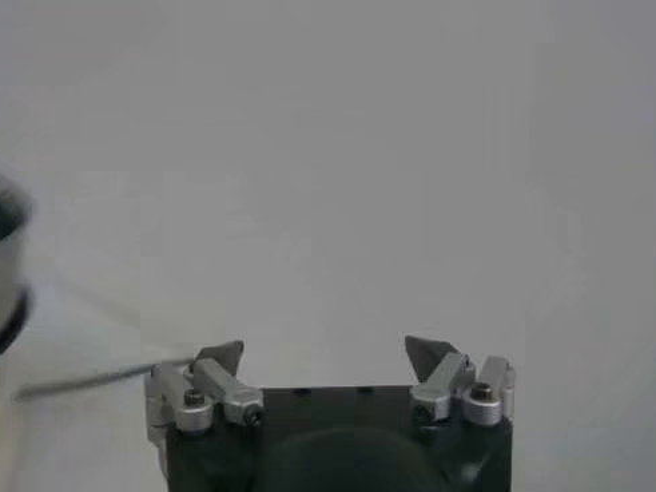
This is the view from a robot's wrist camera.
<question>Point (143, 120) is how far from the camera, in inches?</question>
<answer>19.5 in</answer>
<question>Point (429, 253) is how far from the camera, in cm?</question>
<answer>40.8 cm</answer>
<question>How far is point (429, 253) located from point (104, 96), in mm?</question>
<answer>412 mm</answer>
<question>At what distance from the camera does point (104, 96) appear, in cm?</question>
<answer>51.0 cm</answer>
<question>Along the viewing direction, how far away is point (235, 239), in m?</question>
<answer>0.481 m</answer>
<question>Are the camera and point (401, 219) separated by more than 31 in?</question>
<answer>nope</answer>
